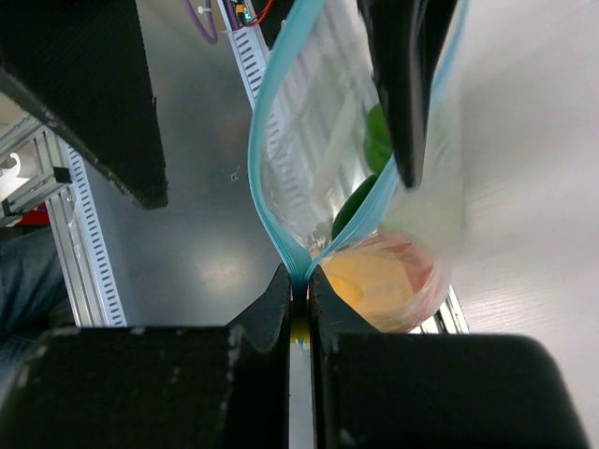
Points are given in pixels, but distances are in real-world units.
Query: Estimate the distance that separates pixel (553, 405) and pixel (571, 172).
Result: My estimate is 15.6 inches.
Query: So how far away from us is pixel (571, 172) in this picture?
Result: Maybe 13.6 inches.
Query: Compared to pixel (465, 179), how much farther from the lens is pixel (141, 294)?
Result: 7.9 inches behind.
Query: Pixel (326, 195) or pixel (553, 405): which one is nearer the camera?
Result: Pixel (553, 405) is closer to the camera.
